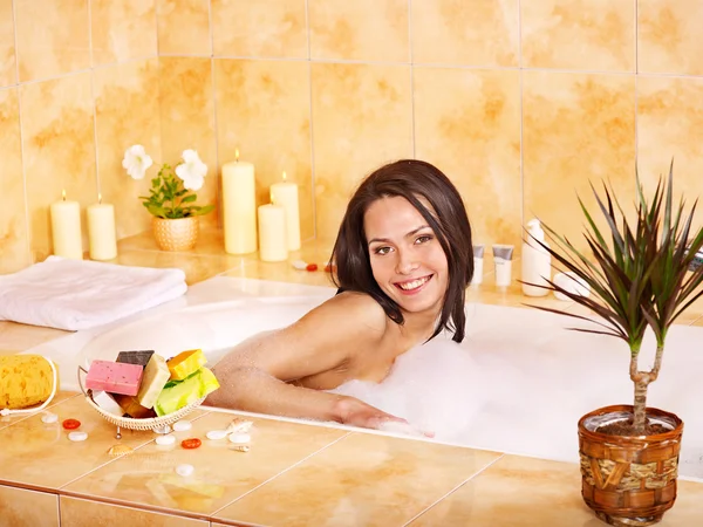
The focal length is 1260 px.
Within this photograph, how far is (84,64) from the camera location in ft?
11.1

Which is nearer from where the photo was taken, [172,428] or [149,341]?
[172,428]

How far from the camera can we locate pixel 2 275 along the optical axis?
10.3 ft

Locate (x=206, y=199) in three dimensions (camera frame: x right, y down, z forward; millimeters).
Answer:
(-428, -189, 3727)

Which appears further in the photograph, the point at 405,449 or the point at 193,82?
the point at 193,82

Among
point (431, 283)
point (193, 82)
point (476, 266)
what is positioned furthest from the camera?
point (193, 82)

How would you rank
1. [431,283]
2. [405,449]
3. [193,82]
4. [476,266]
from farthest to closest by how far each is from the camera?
[193,82], [476,266], [431,283], [405,449]

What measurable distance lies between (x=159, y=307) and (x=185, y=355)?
0.95 m

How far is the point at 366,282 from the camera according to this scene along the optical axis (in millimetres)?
2572

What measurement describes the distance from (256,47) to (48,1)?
1.94ft

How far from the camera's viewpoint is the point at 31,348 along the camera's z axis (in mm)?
2715

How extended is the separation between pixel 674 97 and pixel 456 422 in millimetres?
993

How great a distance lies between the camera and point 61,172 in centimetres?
336

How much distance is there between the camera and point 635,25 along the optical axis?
300 cm

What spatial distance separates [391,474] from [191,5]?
2.05 m

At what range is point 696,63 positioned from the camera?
116 inches

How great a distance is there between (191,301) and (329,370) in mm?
565

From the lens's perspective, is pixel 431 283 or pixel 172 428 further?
pixel 431 283

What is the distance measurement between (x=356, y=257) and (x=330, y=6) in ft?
3.52

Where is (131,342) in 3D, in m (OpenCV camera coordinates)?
(-0.48, 0.17, 2.77)

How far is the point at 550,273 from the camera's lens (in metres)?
3.11

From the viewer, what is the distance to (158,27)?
3.65 m

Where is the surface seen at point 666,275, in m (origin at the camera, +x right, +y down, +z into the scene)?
(0.39, 0.02, 1.58)
